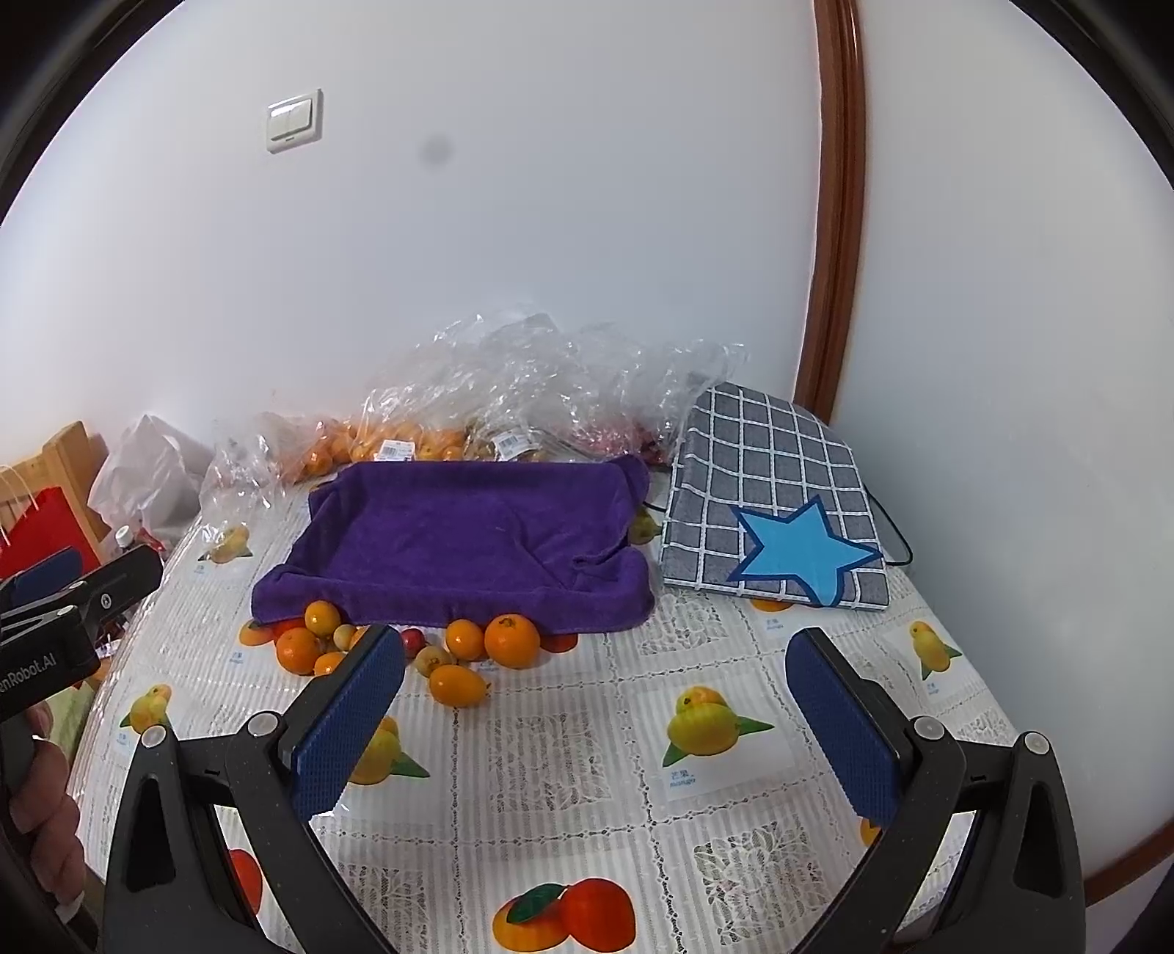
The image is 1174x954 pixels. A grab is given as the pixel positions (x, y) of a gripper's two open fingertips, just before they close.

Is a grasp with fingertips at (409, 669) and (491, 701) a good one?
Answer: Yes

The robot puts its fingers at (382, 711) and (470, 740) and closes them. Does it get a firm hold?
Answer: No

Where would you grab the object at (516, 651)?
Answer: [[442, 634], [482, 710]]

